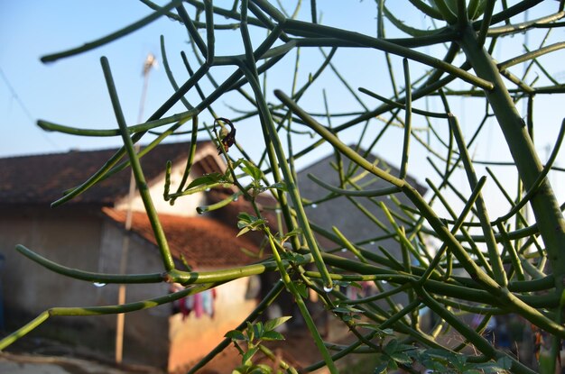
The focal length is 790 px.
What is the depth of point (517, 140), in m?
0.537
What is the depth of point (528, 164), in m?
0.535
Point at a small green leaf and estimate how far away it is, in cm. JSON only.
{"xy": [206, 180], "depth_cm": 52.0}
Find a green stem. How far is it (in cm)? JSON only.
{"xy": [138, 168], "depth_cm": 49.3}
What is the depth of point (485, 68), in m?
0.544
